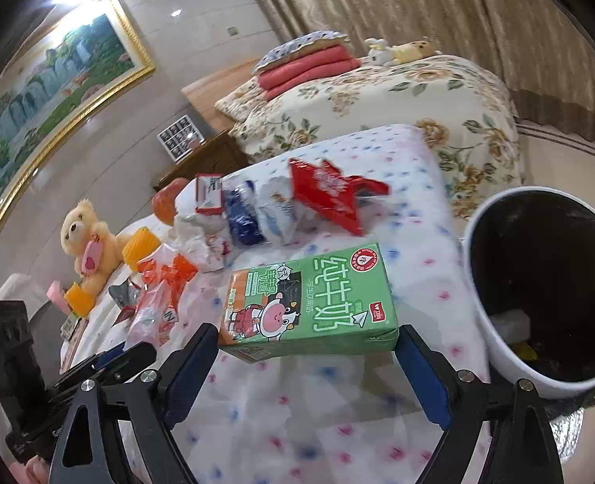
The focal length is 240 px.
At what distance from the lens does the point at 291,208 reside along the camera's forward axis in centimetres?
21.3

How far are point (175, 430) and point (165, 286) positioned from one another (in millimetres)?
119

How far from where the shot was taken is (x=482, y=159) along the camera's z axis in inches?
22.07

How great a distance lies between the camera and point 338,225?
0.665 ft

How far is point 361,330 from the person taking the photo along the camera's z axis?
0.292 ft

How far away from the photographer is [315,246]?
7.73 inches

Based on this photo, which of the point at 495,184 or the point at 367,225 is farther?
the point at 495,184

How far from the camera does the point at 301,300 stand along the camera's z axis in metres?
0.11

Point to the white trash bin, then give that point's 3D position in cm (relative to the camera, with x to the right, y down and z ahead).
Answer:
(496, 335), at (12.2, 5.5, 10.3)

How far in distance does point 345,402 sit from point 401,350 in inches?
1.77

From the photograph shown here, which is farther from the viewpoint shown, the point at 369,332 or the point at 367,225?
the point at 367,225

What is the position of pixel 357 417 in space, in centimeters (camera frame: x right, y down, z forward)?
(3.1, 9.0, 9.7)

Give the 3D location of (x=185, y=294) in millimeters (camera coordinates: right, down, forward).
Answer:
(-126, 57, 247)

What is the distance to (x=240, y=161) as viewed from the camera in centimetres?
144.0

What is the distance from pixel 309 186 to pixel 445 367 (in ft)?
0.53

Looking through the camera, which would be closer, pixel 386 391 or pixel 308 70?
pixel 386 391

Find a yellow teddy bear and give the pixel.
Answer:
(85, 240)

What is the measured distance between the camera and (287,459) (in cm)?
9.2

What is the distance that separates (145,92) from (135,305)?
171.2cm
